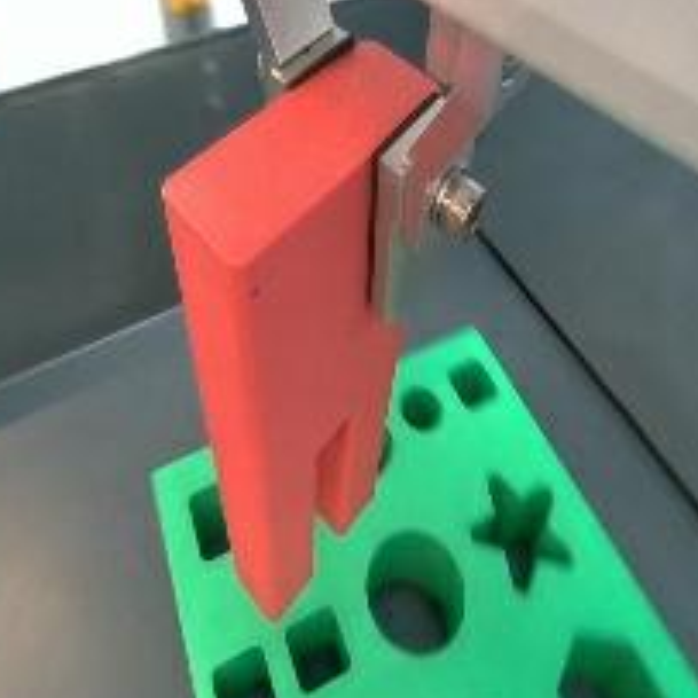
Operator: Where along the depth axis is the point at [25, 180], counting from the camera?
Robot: 36.1 centimeters
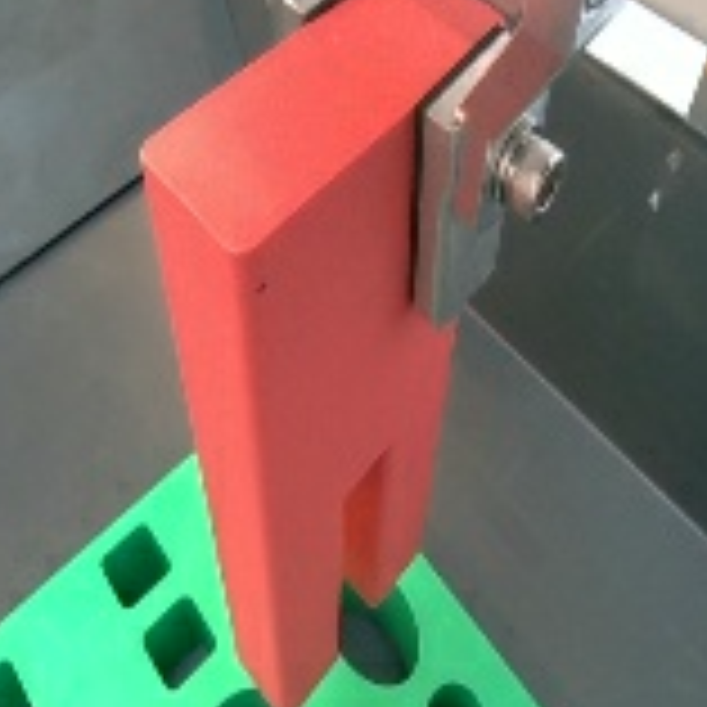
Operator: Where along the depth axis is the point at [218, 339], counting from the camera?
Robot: 11.5 centimeters
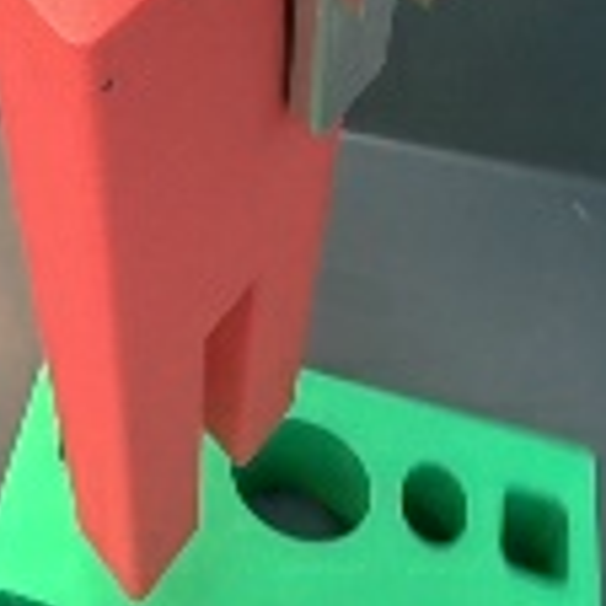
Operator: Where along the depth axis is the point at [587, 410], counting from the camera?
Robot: 42.8 centimeters
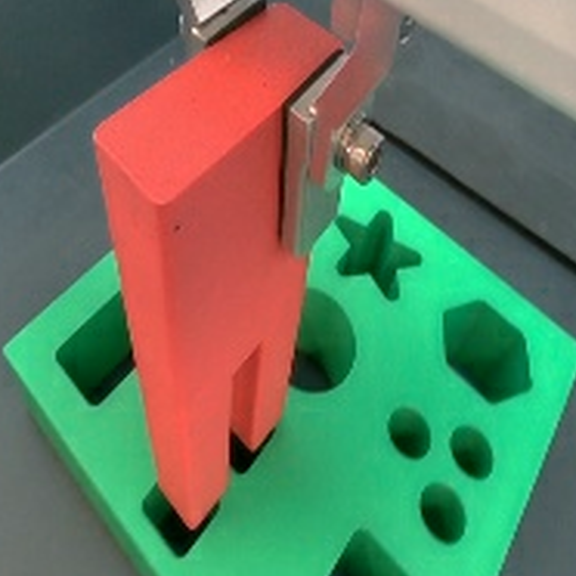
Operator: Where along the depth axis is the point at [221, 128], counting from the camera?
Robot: 10.7 centimeters
